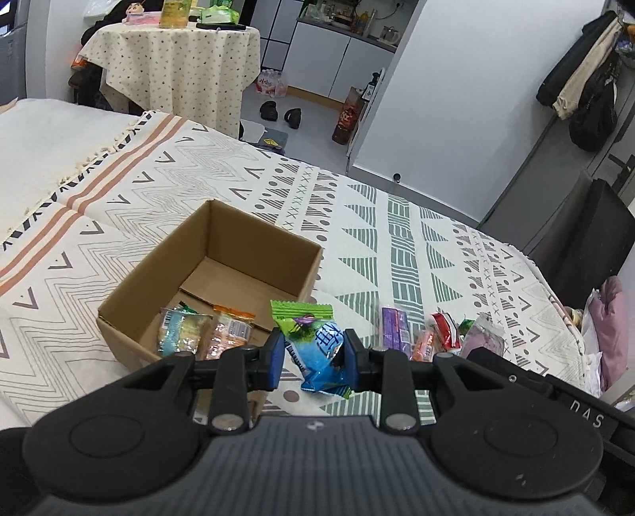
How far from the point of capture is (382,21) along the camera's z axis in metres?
2.11

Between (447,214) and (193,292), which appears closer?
(193,292)

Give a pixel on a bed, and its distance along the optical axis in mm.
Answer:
(397, 206), 664 mm

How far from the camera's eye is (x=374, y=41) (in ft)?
6.58

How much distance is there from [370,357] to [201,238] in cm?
31.1

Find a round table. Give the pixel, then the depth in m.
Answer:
(175, 60), 0.590 m

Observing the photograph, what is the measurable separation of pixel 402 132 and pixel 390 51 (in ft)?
4.23

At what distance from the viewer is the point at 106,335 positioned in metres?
0.20

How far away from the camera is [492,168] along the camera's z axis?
4.727 ft

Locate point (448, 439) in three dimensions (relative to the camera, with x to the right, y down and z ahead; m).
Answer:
(0.029, 0.037, 0.050)

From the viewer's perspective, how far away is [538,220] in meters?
1.17

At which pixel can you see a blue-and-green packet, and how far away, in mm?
[318,345], 136 mm

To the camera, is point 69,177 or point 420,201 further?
point 420,201

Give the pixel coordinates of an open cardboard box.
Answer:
(254, 254)

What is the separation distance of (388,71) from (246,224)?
1.45 m

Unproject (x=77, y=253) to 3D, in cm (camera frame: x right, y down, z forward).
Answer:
(-34.9, -1.6, 33.2)

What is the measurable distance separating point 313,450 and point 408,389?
34 millimetres

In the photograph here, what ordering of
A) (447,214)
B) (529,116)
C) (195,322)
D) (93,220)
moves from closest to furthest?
(195,322) < (93,220) < (529,116) < (447,214)

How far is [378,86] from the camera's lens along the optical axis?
146.8cm

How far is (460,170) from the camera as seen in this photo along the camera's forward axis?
1506 mm

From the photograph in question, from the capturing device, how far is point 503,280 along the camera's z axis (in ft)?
1.94
